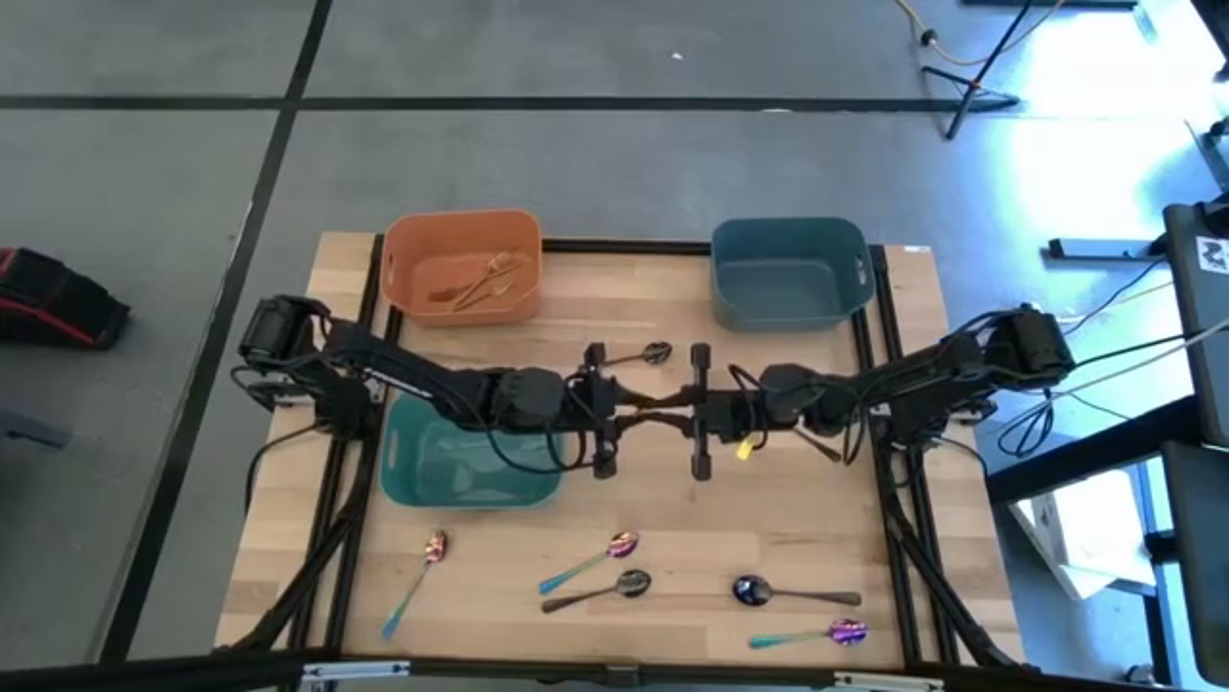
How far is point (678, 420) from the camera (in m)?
0.811
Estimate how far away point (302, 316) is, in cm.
70.8
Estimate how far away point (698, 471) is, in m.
0.793
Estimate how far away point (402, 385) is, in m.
0.735
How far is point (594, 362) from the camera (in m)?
0.832
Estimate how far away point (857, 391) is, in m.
0.776
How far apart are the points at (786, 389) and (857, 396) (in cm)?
11.2
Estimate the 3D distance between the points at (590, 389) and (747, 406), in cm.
20.9
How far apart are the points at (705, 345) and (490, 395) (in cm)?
28.7
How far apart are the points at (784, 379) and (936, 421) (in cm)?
31.0
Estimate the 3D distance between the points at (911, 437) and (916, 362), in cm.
23.7
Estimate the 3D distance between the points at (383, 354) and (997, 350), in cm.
72.7
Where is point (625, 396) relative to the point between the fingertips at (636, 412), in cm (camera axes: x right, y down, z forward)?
-1.5, -2.0, 0.9
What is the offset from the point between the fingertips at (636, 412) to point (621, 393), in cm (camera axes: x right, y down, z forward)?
-2.1, -2.6, 0.3
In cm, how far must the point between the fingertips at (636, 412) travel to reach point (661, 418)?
3.5
